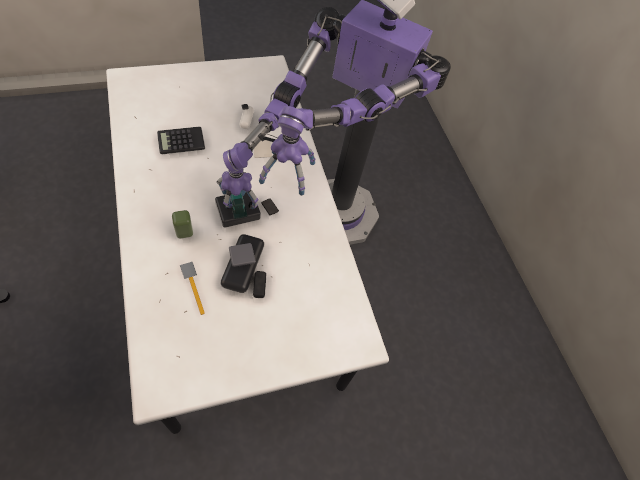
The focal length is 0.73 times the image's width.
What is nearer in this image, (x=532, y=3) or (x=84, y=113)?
(x=532, y=3)

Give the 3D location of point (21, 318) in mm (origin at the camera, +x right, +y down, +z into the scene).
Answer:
(-1619, 426, 2565)

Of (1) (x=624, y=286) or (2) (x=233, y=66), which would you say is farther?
(2) (x=233, y=66)

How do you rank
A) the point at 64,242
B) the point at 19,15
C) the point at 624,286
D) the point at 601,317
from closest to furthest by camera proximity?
the point at 624,286, the point at 601,317, the point at 64,242, the point at 19,15

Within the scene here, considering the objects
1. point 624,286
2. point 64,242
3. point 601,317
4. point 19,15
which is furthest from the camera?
point 19,15

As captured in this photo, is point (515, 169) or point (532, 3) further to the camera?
point (515, 169)

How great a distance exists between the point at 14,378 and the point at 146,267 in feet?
3.557

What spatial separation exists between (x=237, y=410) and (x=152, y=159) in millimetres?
1343

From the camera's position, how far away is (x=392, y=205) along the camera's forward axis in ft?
10.714

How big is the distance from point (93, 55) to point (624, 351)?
12.548ft

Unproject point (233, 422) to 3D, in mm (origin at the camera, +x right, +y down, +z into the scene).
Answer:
(-443, 935, 2424)

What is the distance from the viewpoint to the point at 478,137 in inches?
129.22

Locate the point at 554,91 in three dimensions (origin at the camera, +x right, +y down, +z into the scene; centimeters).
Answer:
(126.5, -80.1, 255.2)

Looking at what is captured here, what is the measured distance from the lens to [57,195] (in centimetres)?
298.6

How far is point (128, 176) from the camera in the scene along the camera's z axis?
2.234 meters

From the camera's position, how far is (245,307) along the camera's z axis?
1968 millimetres

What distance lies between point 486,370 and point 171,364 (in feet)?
5.930

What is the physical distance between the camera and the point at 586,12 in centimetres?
227.5

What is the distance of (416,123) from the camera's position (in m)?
3.709

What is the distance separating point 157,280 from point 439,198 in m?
2.100

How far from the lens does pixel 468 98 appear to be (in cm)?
331.8

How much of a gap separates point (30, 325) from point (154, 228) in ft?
3.504

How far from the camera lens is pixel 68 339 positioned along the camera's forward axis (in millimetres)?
2538
